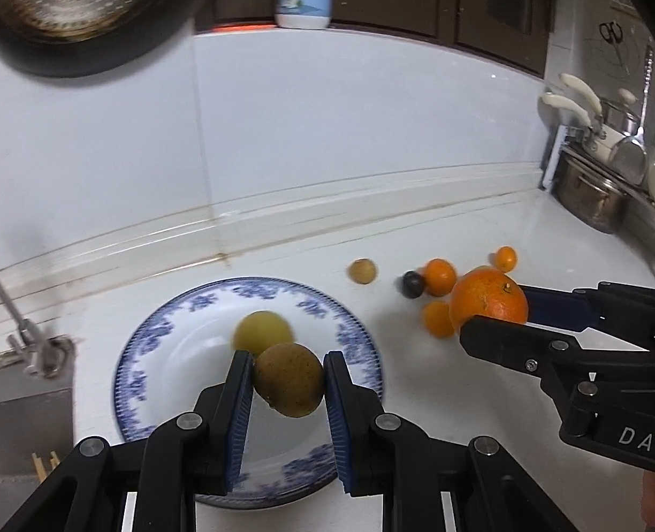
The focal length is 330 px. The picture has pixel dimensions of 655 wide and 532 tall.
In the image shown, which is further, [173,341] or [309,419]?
[173,341]

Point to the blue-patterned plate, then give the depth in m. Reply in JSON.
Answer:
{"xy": [348, 326], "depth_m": 0.289}

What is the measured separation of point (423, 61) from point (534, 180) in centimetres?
44.9

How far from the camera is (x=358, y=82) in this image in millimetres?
332

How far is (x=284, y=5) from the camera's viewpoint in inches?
10.29

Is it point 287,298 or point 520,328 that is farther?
point 287,298

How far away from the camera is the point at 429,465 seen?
6.3 centimetres

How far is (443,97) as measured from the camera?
39.8 cm

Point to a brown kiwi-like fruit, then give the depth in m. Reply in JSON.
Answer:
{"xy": [289, 379], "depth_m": 0.109}

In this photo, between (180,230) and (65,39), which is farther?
(180,230)

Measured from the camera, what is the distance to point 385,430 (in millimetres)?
76

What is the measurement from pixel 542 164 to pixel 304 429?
765mm

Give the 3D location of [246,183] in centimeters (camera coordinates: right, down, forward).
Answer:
(-8.8, -9.1, 34.7)

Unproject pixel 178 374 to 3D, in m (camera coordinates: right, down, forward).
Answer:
(-0.121, 0.090, 0.239)

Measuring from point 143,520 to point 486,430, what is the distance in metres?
0.26

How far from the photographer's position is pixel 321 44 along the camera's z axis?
28.6 centimetres

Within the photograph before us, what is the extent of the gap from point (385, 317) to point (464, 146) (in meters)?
0.33

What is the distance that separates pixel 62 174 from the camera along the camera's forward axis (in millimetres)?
232

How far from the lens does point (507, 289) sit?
136 mm
